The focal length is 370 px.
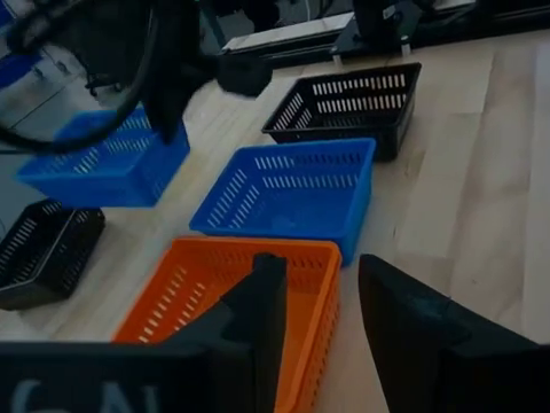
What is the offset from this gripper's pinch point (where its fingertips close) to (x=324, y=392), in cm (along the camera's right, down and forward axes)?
(1.9, 10.8, 14.3)

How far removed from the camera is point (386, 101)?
44.0 cm

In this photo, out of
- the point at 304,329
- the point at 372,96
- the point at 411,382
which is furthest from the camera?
the point at 372,96

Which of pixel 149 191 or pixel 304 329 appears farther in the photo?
pixel 149 191

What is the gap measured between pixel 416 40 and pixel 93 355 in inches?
23.47

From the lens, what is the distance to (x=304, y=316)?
0.292 m

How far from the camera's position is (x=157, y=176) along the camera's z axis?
0.365 metres

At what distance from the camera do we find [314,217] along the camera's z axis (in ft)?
1.204

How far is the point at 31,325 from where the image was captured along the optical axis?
0.421m

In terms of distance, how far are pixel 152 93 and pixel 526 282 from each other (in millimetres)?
328

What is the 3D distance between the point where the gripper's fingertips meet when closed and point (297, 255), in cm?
16.3

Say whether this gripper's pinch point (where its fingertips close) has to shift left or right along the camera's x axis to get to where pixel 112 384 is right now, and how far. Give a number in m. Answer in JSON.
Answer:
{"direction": "left", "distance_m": 0.031}

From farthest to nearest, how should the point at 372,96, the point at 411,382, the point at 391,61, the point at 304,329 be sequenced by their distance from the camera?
the point at 391,61
the point at 372,96
the point at 304,329
the point at 411,382

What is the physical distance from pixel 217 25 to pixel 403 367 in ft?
10.787

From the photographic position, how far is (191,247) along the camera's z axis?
32.1 cm

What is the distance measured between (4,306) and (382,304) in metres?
0.504

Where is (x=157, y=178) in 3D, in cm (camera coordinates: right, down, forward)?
(-11.3, -2.7, 36.5)

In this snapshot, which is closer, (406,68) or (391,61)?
(406,68)

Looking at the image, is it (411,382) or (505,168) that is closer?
(411,382)

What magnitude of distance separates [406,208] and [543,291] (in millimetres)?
127

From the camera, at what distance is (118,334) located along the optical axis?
280mm

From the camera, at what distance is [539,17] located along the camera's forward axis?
44.8 cm

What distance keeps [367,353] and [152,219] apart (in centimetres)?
32.8

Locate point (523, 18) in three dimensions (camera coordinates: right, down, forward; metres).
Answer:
(0.318, -0.241, 0.457)

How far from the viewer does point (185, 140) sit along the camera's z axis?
0.406 metres

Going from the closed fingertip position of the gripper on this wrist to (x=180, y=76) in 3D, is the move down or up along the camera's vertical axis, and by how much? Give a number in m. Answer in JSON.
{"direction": "up", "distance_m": 0.127}

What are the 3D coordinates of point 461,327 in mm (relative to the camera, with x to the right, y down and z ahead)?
(33, 21, 63)
